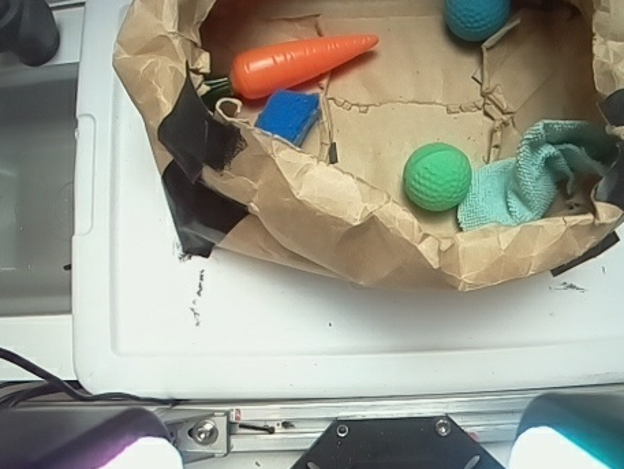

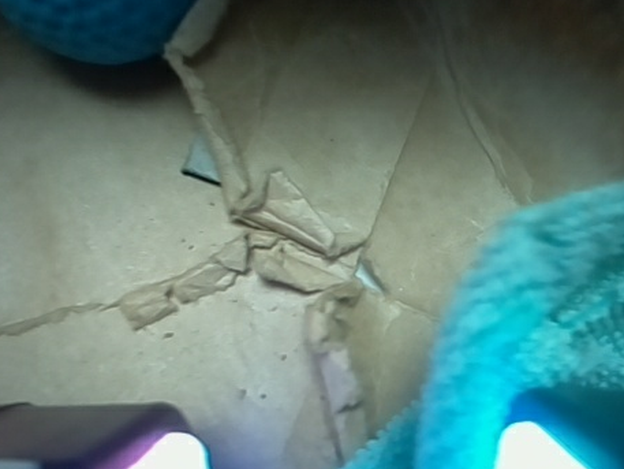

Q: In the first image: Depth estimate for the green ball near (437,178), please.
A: 269 mm
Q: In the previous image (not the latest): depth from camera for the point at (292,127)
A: 289 mm
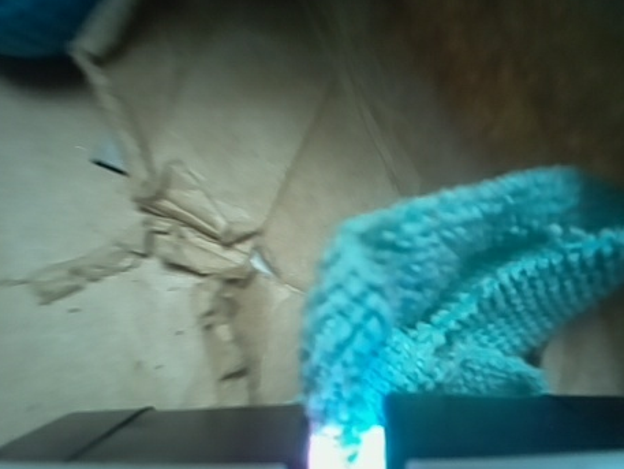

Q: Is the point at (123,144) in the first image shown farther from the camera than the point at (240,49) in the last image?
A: yes
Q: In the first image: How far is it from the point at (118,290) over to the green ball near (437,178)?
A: 210 mm
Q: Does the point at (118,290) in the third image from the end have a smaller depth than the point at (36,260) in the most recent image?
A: no
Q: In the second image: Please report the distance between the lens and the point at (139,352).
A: 75 mm
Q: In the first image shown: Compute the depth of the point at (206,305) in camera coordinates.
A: 281 mm
